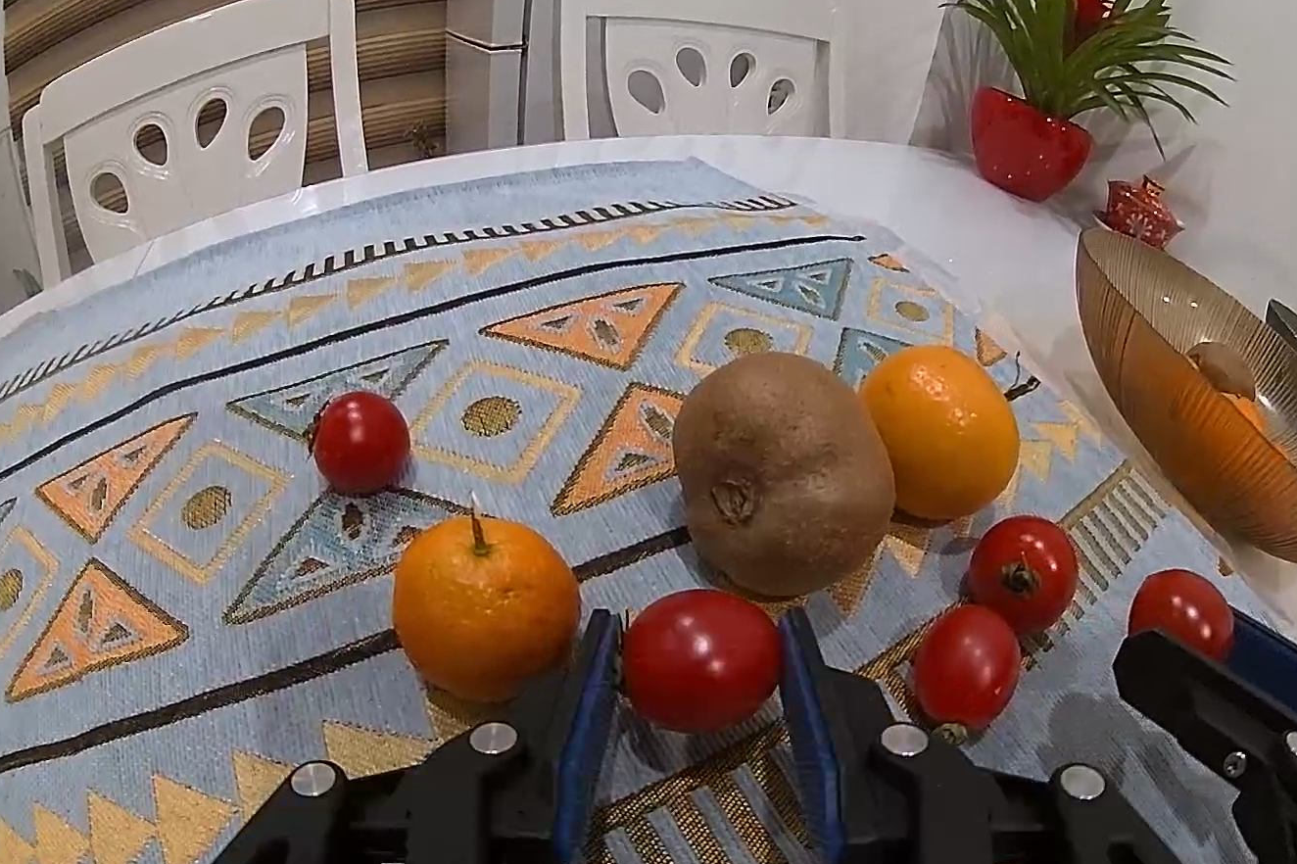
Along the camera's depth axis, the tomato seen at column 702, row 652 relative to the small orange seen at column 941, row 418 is closer.
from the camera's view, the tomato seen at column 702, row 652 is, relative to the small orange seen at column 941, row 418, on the left.
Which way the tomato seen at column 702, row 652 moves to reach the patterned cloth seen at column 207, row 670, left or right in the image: left.
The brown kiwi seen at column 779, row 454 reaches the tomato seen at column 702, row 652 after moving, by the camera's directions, 0.017 metres left, 0.037 metres down and 0.025 metres back.
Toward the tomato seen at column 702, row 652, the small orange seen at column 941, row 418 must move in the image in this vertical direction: down.
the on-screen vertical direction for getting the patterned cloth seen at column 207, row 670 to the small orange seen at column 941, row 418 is up
